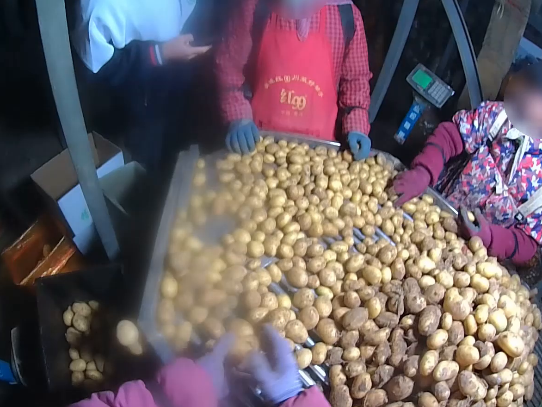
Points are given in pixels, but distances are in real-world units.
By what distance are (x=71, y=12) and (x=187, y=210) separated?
0.659m

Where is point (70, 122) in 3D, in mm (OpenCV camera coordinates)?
(-368, -158, 422)

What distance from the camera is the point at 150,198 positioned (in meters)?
1.212

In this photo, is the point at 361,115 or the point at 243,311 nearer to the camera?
the point at 243,311

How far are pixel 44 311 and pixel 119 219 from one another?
0.491m

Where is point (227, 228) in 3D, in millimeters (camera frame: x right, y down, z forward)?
(-108, 61, 696)

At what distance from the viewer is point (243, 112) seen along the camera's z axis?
3.117 ft

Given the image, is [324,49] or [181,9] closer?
[181,9]

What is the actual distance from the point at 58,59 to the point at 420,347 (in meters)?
0.826

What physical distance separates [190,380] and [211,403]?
0.045 metres

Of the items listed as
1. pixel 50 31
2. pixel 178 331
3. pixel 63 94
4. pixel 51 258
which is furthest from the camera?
pixel 51 258

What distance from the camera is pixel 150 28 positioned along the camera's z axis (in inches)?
25.76

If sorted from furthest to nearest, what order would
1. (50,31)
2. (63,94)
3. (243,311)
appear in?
(243,311)
(63,94)
(50,31)

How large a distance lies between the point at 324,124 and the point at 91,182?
793mm

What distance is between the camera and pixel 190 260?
610 mm

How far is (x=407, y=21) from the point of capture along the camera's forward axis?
117.1cm

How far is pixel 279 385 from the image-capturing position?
0.356 meters

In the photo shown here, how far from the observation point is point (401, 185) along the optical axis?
0.856 metres

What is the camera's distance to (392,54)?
4.117ft

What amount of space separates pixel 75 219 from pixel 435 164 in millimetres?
1476

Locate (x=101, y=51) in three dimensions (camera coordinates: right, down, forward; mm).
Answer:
(-433, -420, 586)

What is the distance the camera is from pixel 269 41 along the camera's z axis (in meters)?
0.827

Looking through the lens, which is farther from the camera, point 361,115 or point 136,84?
point 361,115
